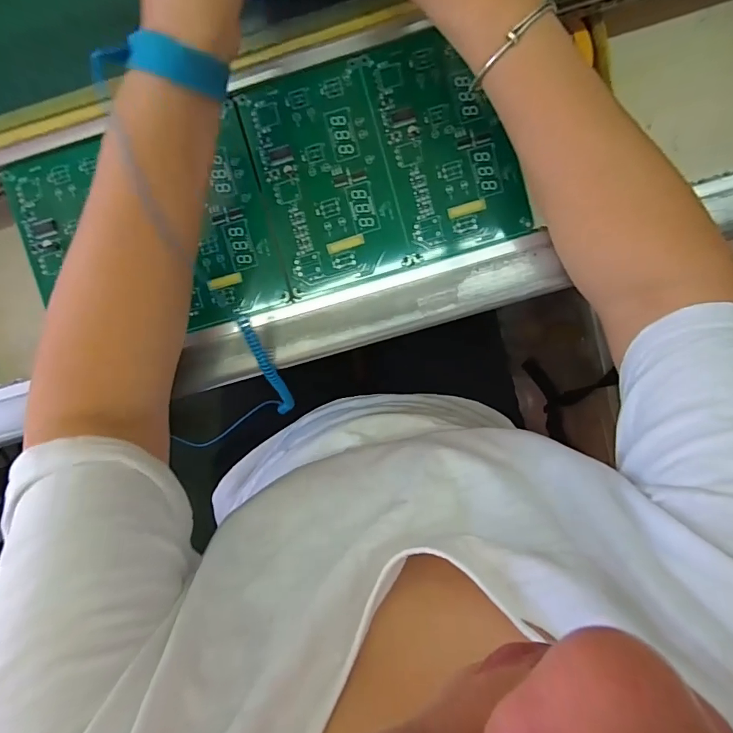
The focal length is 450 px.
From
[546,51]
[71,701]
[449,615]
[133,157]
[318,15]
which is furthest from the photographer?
[318,15]

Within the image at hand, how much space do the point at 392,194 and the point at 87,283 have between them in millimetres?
229

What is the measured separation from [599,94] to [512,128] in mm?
53

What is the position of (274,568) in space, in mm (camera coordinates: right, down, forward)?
(-53, 116, 257)

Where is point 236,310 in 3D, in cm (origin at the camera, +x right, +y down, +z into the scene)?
(-10.8, -4.7, 37.1)

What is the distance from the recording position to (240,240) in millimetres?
368

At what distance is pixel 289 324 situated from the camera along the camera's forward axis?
359 millimetres

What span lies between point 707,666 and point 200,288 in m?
0.381

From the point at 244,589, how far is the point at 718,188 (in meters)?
0.449

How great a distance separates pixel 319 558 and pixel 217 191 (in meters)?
0.293

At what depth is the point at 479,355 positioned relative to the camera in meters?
1.106

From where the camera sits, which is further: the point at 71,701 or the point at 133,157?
the point at 133,157

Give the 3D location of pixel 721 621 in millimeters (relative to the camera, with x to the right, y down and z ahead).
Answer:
(143, 103, 180)

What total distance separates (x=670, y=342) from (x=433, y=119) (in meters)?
0.242

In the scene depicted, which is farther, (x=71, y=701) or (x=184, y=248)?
(x=184, y=248)

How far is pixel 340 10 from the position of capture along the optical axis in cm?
35.5

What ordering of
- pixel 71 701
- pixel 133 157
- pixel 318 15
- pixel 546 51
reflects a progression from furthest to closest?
pixel 318 15, pixel 546 51, pixel 133 157, pixel 71 701

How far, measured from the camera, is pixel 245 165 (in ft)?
1.199

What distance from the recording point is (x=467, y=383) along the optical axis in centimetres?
110.9

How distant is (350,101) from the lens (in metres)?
0.359

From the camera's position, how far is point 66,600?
202 mm

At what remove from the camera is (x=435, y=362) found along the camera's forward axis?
110.5cm

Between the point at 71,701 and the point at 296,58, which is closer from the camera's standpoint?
the point at 71,701
